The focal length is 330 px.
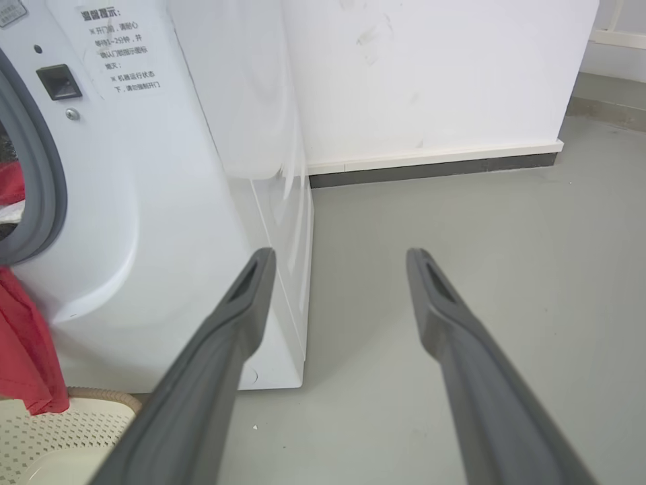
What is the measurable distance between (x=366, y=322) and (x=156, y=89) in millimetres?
510

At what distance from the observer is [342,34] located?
2.333 feet

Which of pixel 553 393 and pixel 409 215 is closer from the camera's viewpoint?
pixel 553 393

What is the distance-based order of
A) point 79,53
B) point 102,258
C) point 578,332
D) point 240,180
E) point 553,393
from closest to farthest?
point 79,53 < point 240,180 < point 102,258 < point 553,393 < point 578,332

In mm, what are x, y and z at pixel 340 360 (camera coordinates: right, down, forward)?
(30, 201, 570)

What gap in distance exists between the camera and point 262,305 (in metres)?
0.093

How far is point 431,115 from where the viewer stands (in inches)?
32.12

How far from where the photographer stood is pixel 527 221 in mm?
755

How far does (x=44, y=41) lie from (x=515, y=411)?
31.3cm

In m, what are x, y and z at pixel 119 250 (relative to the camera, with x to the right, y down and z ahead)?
(-0.205, 0.007, 0.338)

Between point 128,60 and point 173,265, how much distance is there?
7.22 inches

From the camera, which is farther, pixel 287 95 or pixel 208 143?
pixel 287 95

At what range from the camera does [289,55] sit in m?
0.744

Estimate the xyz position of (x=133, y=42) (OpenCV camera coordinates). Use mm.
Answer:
(-113, -119, 196)

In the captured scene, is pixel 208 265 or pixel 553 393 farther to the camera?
pixel 553 393

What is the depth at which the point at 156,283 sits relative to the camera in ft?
1.128

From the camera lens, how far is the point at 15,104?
0.239 metres

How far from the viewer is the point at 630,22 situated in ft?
3.220

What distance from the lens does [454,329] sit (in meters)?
0.080

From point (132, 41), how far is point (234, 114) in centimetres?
10.3

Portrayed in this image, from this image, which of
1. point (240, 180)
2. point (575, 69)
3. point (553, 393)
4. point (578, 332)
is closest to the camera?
point (240, 180)

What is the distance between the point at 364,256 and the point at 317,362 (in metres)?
0.268

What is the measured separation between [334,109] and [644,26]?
1074 millimetres
